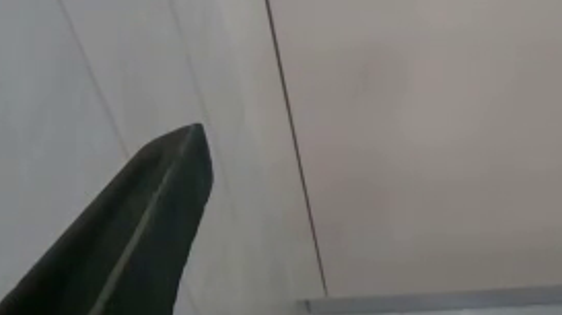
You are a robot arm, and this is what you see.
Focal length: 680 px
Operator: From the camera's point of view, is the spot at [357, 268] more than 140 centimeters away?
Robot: nope
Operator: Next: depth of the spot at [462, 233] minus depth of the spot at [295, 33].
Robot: about 14.7 centimeters
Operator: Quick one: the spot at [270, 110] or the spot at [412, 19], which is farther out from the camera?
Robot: the spot at [270, 110]
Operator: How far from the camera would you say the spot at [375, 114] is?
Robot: about 56.3 centimeters
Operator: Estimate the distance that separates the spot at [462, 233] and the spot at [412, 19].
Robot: about 26.3 centimeters
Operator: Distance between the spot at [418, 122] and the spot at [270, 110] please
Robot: about 12.6 centimeters
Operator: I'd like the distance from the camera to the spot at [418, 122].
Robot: about 56.8 centimeters
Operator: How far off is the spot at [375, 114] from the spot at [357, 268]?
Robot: about 22.2 centimeters
